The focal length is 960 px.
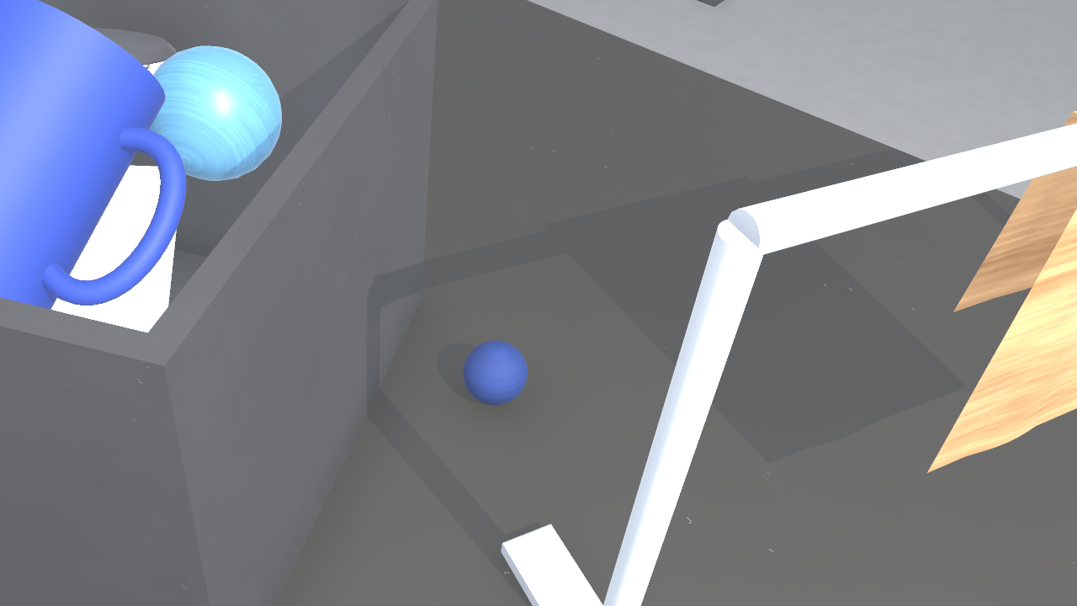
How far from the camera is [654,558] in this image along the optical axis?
40.1 cm

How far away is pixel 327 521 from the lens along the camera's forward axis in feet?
1.71

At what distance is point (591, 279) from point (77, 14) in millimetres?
373

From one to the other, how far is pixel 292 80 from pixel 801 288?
1.310 ft

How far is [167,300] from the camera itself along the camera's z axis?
0.49 meters

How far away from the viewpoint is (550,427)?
1.938 feet

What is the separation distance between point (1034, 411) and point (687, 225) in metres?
0.33

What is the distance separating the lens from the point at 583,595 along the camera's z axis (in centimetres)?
49.1

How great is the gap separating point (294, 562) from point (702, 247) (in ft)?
1.32

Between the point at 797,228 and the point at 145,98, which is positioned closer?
the point at 797,228

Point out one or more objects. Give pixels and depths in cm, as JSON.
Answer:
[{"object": "ball", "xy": [217, 112], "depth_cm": 45.4}]

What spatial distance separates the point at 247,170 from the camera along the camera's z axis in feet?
1.59

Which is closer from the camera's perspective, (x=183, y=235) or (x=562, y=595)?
(x=562, y=595)

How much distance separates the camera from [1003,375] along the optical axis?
45.3 centimetres

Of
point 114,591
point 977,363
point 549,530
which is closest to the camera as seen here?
point 114,591

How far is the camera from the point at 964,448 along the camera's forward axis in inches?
19.22

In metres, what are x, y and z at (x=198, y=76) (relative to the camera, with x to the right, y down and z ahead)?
(-0.161, -0.107, 0.453)

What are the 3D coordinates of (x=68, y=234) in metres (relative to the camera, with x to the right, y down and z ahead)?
(-0.186, -0.027, 0.380)
